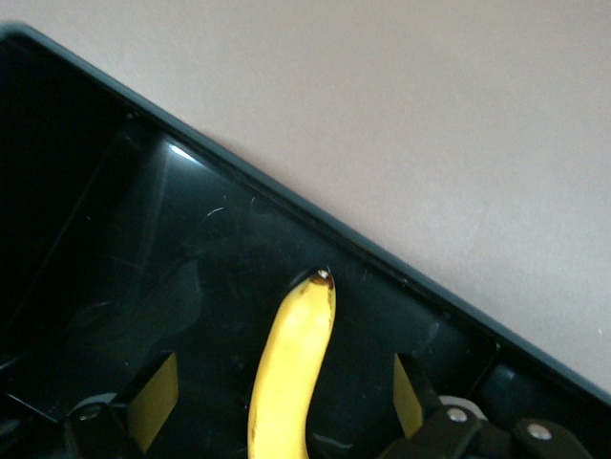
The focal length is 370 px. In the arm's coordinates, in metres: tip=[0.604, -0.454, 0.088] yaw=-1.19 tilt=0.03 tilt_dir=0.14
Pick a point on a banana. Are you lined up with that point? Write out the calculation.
Banana: at (298, 339)
Going straight down, the gripper lands at: (290, 333)
Gap right in the image ≈ 0.005 m
Gap up in the image ≈ -0.003 m
Image right, in the arm's axes = (cos(yaw), sin(yaw)) = (cos(-1.19), sin(-1.19)) = (0.372, -0.928)
Image up, in the arm's axes = (-sin(yaw), cos(yaw)) = (0.928, 0.372)
Move = gap right × image right + gap up × image up = 0.005 × (0.372, -0.928) + (-0.003) × (0.928, 0.372) = (-0.001, -0.006) m
New position = tip + move = (0.604, -0.454) + (-0.001, -0.006) = (0.603, -0.460) m
Length of the move = √((-0.001)² + (-0.006)²) = 0.006 m
Lined up (within 0.02 m)? 0.006 < 0.02, so yes
